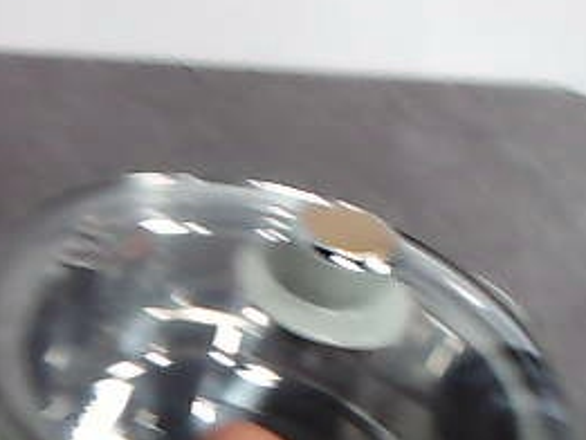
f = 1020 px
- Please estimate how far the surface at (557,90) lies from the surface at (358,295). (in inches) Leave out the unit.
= 36.6
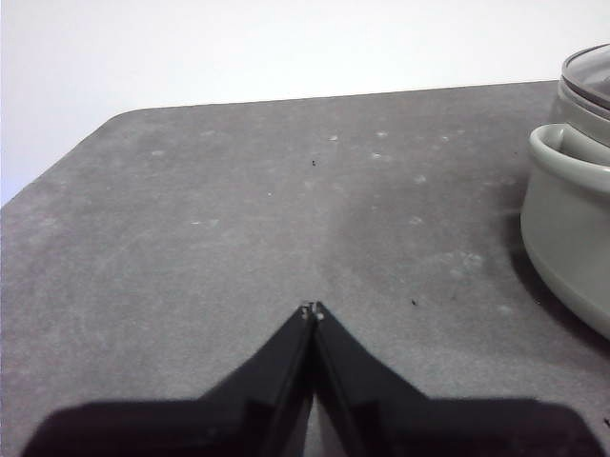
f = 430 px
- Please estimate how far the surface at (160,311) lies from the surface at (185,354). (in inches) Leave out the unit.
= 2.0
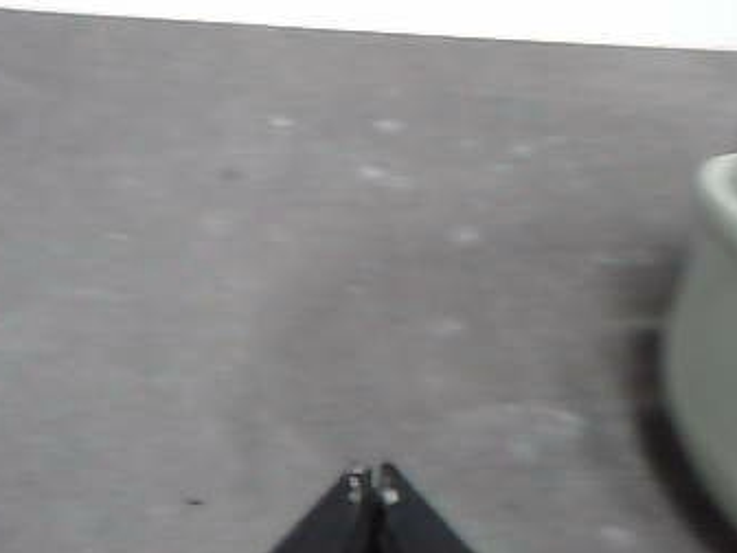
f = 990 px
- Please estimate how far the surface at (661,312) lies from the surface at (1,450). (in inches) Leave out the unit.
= 10.8
